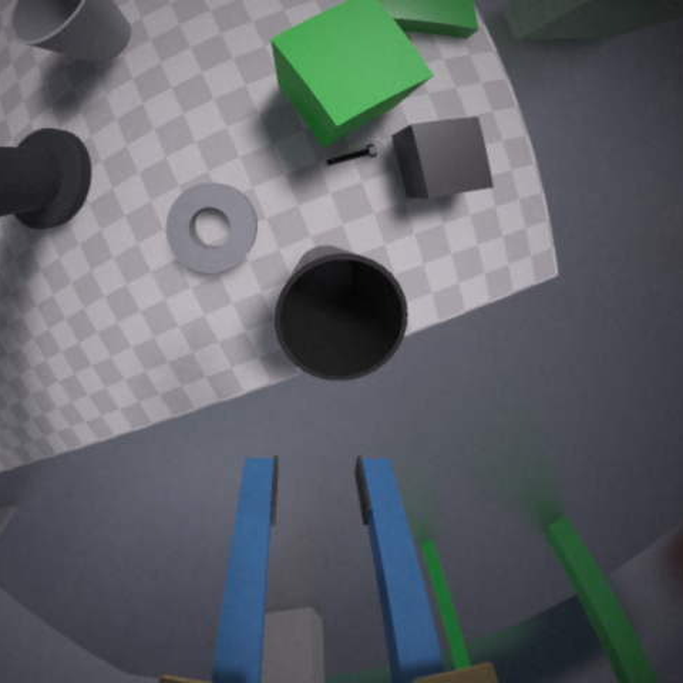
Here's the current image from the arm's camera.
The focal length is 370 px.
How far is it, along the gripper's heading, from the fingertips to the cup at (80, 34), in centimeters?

11.9cm.

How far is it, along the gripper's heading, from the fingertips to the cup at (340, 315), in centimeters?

15.0cm.

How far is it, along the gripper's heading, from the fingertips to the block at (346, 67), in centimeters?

9.7cm.

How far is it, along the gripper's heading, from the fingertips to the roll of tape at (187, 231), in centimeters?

16.5cm.

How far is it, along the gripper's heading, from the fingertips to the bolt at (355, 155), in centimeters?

17.8cm.

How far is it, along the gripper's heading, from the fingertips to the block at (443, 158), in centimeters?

13.4cm.

